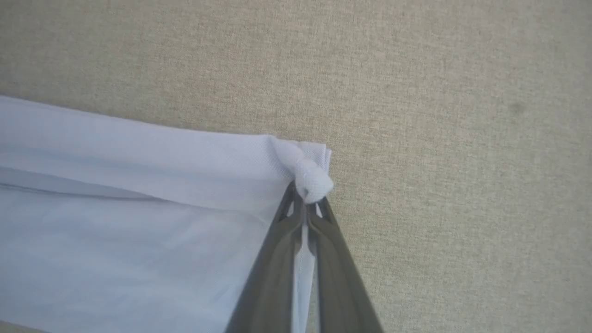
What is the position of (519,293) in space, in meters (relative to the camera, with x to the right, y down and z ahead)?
(0.161, 0.093, 0.157)

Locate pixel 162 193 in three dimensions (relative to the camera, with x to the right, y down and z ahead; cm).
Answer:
(-8.6, 1.8, 14.5)

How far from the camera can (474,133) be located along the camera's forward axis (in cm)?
15.8

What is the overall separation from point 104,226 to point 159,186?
0.050m

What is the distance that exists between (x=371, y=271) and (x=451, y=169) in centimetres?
8.9

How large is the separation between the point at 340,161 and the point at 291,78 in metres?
0.067

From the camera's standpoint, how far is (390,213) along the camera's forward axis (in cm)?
15.5

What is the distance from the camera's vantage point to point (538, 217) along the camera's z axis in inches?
6.22

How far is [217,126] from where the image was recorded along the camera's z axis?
15.9 centimetres

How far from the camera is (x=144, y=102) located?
0.161m

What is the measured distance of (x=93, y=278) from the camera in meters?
0.149

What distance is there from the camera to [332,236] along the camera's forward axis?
0.074m

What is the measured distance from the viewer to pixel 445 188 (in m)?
0.156

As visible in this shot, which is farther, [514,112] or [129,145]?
[514,112]

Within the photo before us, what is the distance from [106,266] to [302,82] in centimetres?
18.3

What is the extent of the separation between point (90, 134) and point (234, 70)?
10.0cm

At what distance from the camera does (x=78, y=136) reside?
13.8cm

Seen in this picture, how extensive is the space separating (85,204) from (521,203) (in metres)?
0.302

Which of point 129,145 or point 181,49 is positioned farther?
point 181,49

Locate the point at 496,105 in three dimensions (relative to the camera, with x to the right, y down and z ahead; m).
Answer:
(0.143, -0.042, 0.160)
